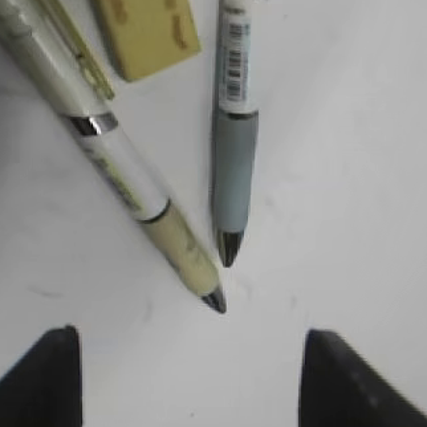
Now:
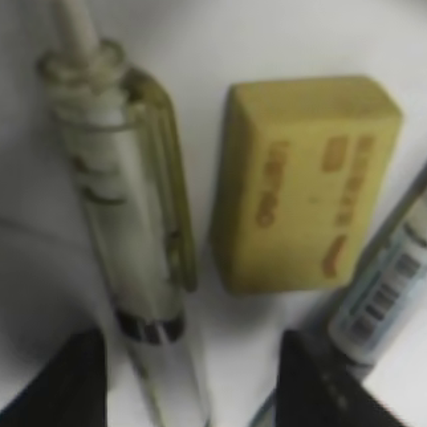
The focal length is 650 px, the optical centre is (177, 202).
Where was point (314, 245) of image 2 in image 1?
[160, 27]
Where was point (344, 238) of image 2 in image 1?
[177, 16]
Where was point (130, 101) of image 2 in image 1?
out of view
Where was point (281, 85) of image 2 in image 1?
out of view
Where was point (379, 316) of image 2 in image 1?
[237, 74]
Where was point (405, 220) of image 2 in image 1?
[223, 3]
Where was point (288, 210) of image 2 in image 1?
[131, 6]
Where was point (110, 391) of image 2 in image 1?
[96, 203]
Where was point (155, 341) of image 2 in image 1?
[97, 133]
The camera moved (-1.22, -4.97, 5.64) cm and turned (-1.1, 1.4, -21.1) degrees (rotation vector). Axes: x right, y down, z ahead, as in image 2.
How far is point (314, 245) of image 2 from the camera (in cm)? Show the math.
In image 1: (160, 27)
Lens distortion: small
Corrected for the turn = (160, 27) rotated by (1.1, -1.4, 21.1) degrees = (211, 17)
Disparity in y = 17 − 245 = -228 px
Pixels from centre = 17 − 202 = -185 px
Depth = (focal length × move down − pixels from centre × move ahead) / disparity = (650 × (-4.97) − (-185) × 5.64) / (-228) = (-3230.5 − (-1043.4)) / (-228) = -2187.1 / (-228) = 9.6 cm
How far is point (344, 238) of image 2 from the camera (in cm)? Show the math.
In image 1: (177, 16)
Lens distortion: small
Corrected for the turn = (177, 16) rotated by (1.1, -1.4, 21.1) degrees = (231, 13)
Disparity in y = 13 − 238 = -225 px
Pixels from centre = 13 − 202 = -189 px
Depth = (focal length × move down − pixels from centre × move ahead) / disparity = (650 × (-4.97) − (-189) × 5.64) / (-225) = (-3230.5 − (-1065.96)) / (-225) = -2164.54 / (-225) = 9.6 cm
